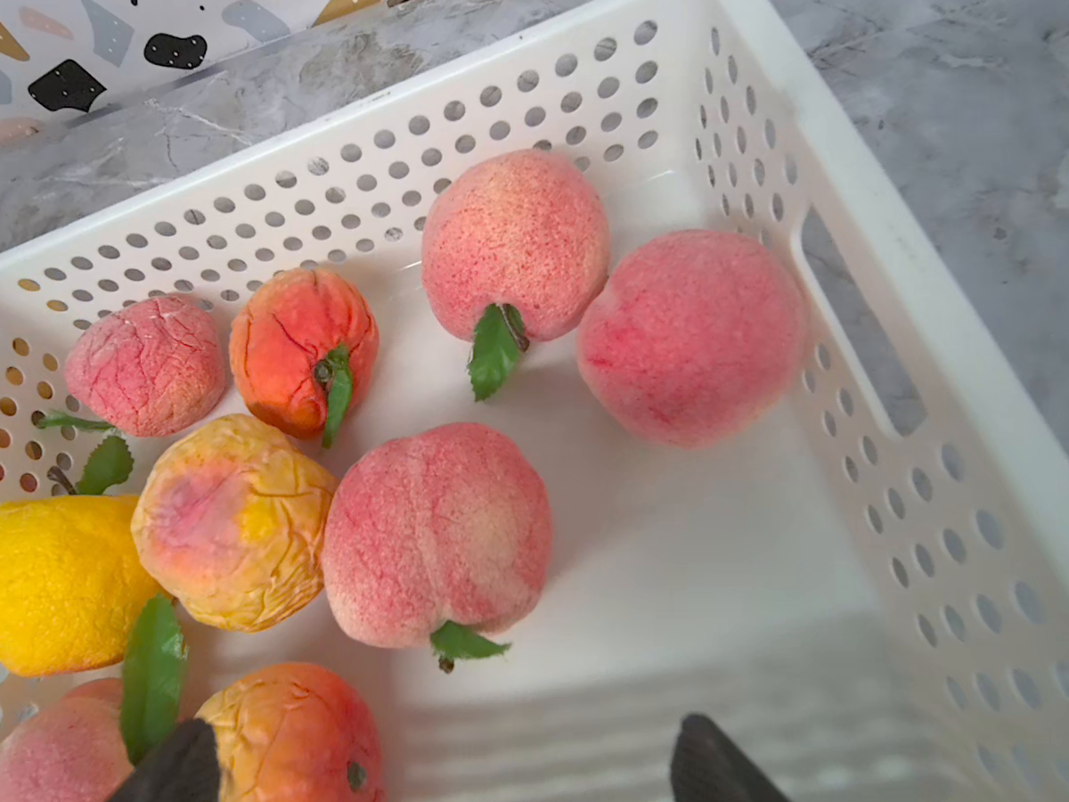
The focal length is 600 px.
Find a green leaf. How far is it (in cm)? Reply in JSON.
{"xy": [501, 341], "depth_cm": 21.8}
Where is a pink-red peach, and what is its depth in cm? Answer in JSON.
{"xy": [436, 553], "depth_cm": 16.9}
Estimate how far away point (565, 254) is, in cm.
20.8
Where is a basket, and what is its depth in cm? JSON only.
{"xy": [864, 579], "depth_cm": 19.1}
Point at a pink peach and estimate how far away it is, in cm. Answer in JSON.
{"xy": [692, 334], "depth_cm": 16.9}
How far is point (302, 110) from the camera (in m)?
0.376
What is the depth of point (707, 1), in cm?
20.5
